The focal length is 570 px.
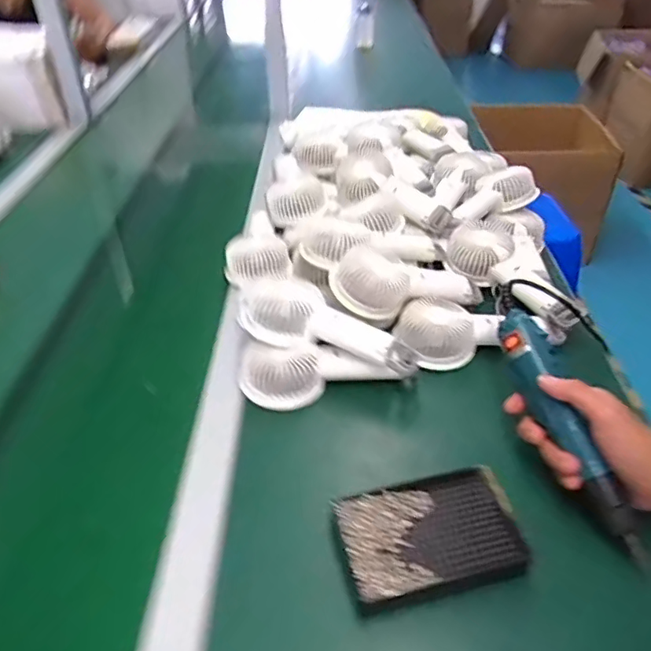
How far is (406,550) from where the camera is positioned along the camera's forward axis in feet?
1.445

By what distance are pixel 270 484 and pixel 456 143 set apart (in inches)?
29.12

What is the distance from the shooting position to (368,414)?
1.868ft

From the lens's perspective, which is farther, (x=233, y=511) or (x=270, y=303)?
(x=270, y=303)

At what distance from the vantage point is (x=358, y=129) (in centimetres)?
86.4

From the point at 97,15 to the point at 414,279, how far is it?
4.956ft

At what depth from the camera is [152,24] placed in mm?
1622

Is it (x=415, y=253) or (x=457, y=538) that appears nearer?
(x=457, y=538)

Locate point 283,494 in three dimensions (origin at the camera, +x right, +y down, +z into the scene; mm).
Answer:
(-39, 156, 527)

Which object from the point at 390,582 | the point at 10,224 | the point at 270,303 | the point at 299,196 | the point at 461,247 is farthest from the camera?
the point at 10,224

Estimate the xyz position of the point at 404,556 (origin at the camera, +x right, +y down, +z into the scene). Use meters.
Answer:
(0.060, 0.177, 0.437)

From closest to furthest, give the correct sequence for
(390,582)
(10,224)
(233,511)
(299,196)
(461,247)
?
(390,582) < (233,511) < (461,247) < (299,196) < (10,224)

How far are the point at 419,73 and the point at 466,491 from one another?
129.0 centimetres

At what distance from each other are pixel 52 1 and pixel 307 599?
1.131m

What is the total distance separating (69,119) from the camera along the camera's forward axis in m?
1.212

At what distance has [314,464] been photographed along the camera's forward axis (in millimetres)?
544

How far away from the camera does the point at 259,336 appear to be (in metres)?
0.585

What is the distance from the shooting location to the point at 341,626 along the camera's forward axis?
19.23 inches

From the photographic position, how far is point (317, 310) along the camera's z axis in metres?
0.582

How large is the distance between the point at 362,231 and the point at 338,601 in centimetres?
40.7

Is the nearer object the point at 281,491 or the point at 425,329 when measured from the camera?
the point at 281,491

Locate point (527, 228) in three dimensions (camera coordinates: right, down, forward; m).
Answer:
(0.266, -0.128, 0.755)

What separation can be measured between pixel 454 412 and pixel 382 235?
0.795 ft
